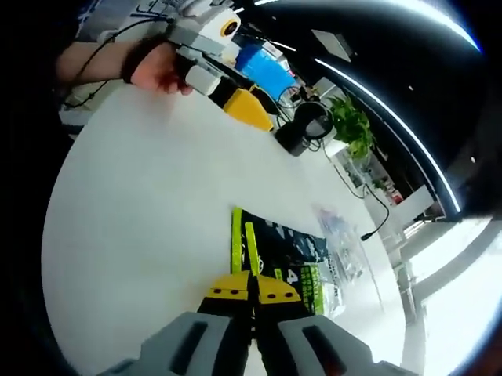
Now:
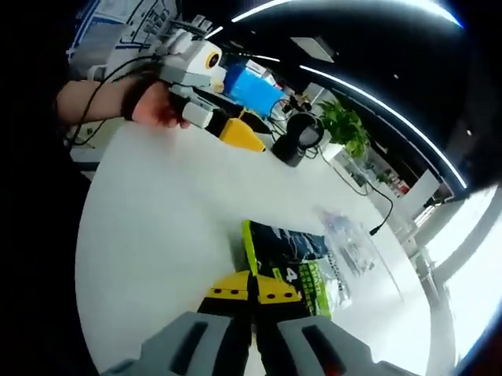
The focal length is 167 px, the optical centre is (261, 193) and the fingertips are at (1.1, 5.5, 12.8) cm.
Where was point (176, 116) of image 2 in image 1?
[179, 81]
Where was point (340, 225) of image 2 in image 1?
[336, 227]
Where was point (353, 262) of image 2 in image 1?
[343, 267]
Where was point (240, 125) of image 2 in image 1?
[249, 98]
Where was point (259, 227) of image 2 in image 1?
[254, 220]
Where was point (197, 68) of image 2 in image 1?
[211, 33]
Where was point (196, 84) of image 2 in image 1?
[206, 50]
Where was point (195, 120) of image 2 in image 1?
[199, 85]
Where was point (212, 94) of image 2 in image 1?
[222, 64]
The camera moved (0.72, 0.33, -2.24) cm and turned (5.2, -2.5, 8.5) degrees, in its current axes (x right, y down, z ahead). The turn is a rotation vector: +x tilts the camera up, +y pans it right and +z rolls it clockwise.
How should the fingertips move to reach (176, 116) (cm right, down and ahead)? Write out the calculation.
Match in image 1: (179, 81)
Lens distortion: too large to triangulate
Depth by eye ≈ 18.0 cm
Right of the camera ≈ -11.0 cm
Down from the camera ≈ -10.1 cm
Offset = (right, down, depth) − fingertips = (-11.0, -10.1, 18.0) − (1.1, 5.5, 12.8) = (-12.1, -15.6, 5.2) cm
If I closed now, would that point be between the fingertips? no
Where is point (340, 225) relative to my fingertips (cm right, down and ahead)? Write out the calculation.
Match in image 1: (336, 227)
Lens distortion: too large to triangulate
Depth by eye ≈ 30.7 cm
Right of the camera ≈ 16.2 cm
Down from the camera ≈ 6.5 cm
Offset = (right, down, depth) − fingertips = (16.2, 6.5, 30.7) − (1.1, 5.5, 12.8) = (15.1, 1.0, 17.9) cm
If I closed now, would that point be between the fingertips? no
